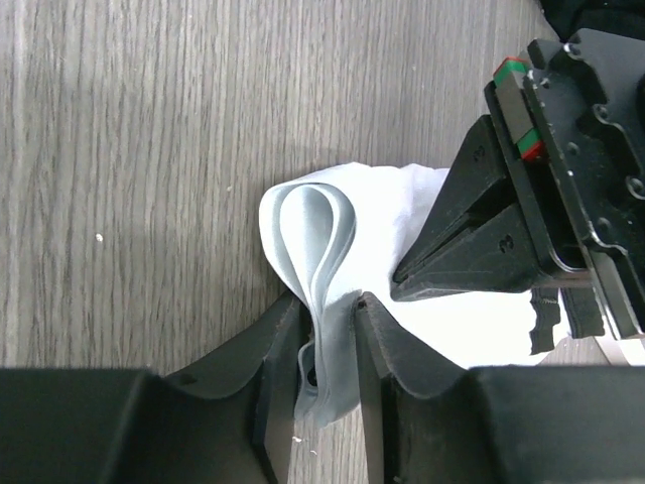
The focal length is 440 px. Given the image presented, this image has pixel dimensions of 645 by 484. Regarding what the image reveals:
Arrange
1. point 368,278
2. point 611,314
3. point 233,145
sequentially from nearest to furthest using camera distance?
point 611,314, point 233,145, point 368,278

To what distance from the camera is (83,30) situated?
0.351 ft

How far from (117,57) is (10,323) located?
6.9 centimetres

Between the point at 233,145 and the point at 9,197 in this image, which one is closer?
the point at 9,197

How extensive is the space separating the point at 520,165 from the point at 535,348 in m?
0.142

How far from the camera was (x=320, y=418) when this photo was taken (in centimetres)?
15.3

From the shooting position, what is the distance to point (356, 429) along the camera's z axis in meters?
0.180

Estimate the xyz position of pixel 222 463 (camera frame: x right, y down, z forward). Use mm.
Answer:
(-13, 29, 56)

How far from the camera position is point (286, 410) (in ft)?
0.333

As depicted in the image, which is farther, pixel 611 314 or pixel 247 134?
pixel 247 134

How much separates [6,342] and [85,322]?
0.016 m

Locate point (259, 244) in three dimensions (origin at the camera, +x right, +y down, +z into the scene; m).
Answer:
(-0.021, 0.001, 0.144)

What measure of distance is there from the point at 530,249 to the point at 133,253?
0.103 metres

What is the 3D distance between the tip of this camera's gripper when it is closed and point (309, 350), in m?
0.018

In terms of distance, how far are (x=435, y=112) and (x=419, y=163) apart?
0.089 feet

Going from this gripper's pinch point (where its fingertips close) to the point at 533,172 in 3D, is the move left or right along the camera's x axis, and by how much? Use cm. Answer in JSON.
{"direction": "right", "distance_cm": 5.3}

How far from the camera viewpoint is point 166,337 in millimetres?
125

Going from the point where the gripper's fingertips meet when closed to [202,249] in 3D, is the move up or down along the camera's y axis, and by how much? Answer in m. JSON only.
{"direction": "up", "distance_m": 0.018}

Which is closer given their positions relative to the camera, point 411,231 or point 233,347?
point 233,347

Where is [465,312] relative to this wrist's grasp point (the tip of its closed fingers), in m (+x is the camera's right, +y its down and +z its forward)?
(0.063, 0.012, 0.044)

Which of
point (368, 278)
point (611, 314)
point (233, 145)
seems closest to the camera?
point (611, 314)

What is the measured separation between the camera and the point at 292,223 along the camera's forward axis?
14.5 cm

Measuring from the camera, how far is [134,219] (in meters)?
0.118

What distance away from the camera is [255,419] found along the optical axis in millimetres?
66

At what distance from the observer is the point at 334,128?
0.161m

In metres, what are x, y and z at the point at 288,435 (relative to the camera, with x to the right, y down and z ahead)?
(-0.008, 0.047, 0.105)
